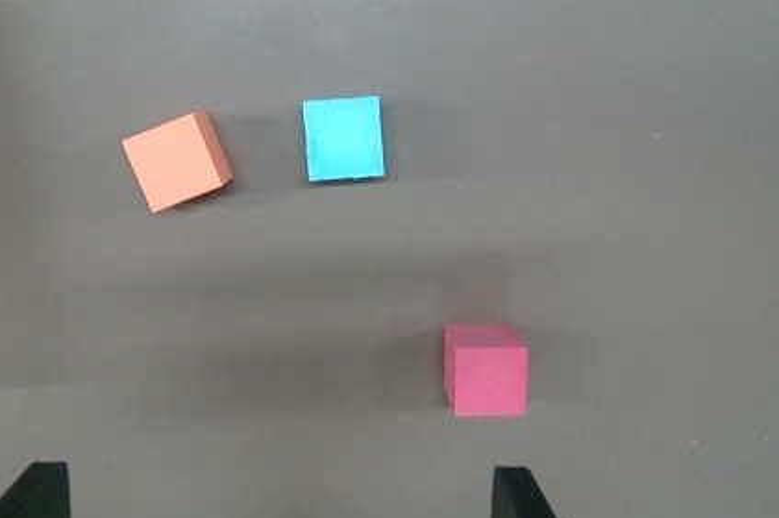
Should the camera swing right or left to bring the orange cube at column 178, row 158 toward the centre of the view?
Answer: left
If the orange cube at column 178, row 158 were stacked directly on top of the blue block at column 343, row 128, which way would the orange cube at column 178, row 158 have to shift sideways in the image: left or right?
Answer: right
